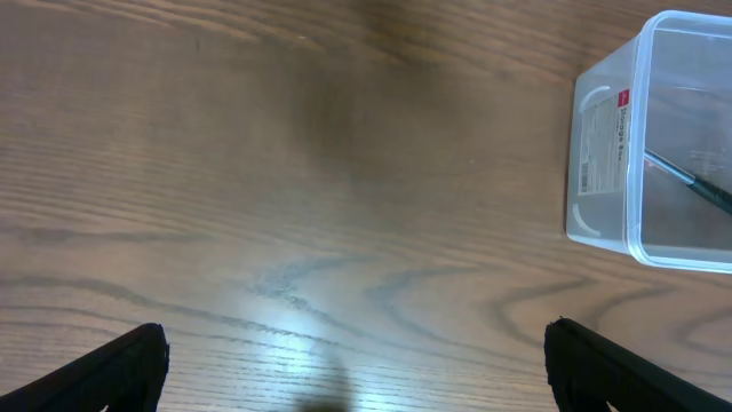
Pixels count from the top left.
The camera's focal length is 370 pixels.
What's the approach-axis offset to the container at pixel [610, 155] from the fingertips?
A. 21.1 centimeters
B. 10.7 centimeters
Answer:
A
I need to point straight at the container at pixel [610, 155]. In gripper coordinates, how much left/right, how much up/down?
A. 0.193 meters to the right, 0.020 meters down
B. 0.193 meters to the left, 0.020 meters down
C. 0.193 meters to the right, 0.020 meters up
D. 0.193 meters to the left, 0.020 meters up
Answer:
A
